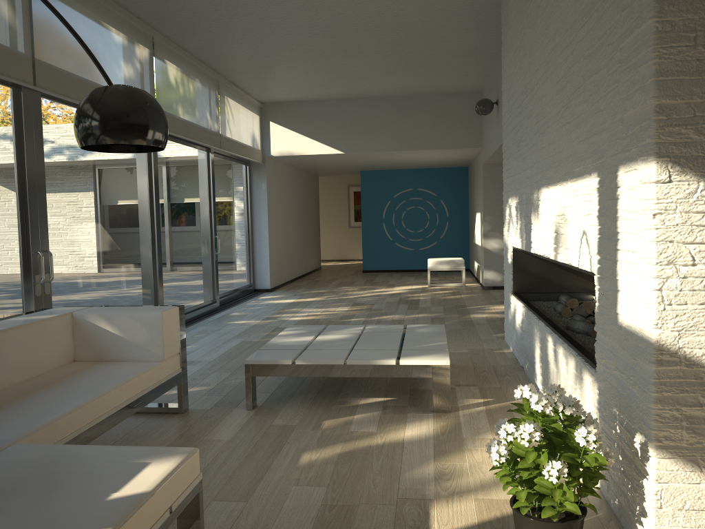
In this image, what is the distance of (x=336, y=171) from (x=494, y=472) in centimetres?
1077

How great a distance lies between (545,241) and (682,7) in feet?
6.21

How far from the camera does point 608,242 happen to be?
7.55 feet

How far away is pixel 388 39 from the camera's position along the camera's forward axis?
6534mm

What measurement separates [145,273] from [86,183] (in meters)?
1.25

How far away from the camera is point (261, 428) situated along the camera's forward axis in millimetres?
3343

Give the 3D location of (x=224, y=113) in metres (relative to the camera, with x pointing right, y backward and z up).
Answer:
(-1.69, -8.06, 1.88)

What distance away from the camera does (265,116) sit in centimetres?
980

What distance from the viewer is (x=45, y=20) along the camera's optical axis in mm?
4290

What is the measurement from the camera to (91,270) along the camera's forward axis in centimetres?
495

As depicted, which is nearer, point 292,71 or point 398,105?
point 292,71

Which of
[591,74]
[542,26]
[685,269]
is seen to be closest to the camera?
[685,269]

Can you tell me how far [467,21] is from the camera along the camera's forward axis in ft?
19.6

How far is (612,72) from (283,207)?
356 inches

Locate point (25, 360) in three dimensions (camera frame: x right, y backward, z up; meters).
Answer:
(-1.62, -3.03, -0.52)

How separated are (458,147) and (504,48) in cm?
422

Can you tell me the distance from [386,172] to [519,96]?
8596 millimetres

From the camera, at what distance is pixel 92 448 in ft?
6.82

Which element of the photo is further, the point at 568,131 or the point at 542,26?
the point at 542,26

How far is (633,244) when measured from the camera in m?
2.02

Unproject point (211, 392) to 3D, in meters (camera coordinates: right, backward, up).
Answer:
(-0.95, -4.08, -0.91)

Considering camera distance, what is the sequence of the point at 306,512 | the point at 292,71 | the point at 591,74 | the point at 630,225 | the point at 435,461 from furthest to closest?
the point at 292,71
the point at 435,461
the point at 591,74
the point at 306,512
the point at 630,225

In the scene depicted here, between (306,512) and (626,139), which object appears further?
(306,512)
